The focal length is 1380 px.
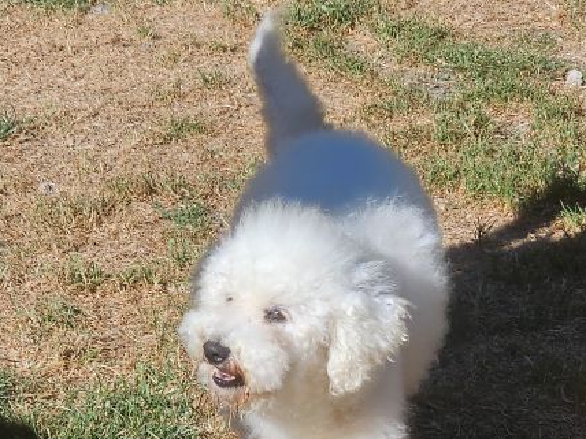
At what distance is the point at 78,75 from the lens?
6.81m

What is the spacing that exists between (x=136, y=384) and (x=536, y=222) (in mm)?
1990

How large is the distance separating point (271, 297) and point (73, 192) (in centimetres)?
236

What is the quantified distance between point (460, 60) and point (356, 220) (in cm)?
315

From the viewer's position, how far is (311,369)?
137 inches

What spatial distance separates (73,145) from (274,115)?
1.67 m

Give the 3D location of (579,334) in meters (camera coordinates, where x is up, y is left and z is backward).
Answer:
(-0.40, -1.00, -4.80)

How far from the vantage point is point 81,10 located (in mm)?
7549

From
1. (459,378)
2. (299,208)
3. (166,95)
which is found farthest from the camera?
(166,95)

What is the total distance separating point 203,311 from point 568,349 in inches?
67.0

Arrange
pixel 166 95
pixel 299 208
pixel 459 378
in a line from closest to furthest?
pixel 299 208
pixel 459 378
pixel 166 95

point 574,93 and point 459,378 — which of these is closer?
point 459,378

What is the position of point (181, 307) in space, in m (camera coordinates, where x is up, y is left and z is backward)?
(-0.31, 0.39, -4.81)

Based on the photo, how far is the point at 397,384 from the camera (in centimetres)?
374

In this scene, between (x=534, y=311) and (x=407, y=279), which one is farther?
(x=534, y=311)

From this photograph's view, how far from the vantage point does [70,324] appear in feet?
15.3

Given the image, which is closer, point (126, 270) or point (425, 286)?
point (425, 286)

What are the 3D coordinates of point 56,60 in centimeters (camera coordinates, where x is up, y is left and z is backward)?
(80, 119, -698)

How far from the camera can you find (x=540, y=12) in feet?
25.0

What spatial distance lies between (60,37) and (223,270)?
158 inches

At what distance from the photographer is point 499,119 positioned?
20.9 ft

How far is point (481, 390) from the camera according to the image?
4.48 metres

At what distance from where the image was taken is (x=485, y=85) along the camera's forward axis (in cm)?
652
